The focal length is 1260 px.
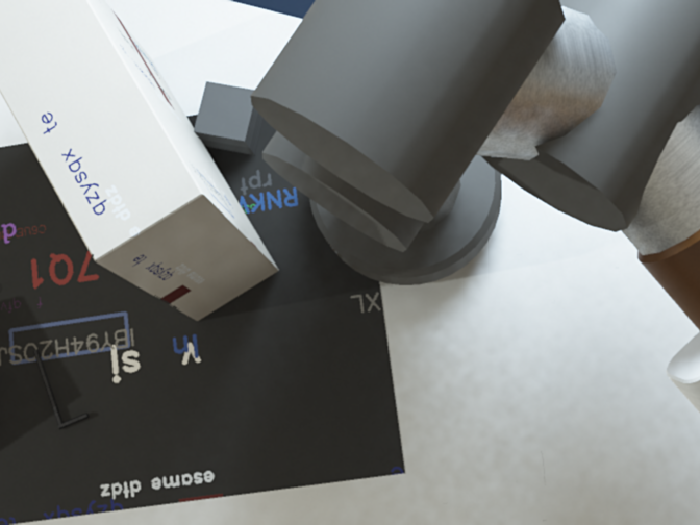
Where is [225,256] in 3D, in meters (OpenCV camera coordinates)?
(-0.069, -0.003, 0.691)

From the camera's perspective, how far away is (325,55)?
1.529 ft

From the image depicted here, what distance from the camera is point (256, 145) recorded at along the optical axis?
0.79 meters

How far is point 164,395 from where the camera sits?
0.77 m

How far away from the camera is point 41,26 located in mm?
610

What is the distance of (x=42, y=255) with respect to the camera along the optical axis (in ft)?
2.63

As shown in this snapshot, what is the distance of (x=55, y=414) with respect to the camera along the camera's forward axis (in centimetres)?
77.7

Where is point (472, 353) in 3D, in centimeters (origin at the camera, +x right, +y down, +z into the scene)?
(7.3, 5.5, 75.6)

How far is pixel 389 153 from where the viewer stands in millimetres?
459

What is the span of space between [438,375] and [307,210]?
13.1cm

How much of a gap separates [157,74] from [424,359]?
241mm

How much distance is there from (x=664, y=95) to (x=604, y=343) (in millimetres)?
244

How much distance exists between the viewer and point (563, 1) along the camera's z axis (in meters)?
0.55

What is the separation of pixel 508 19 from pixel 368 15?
5.3 cm
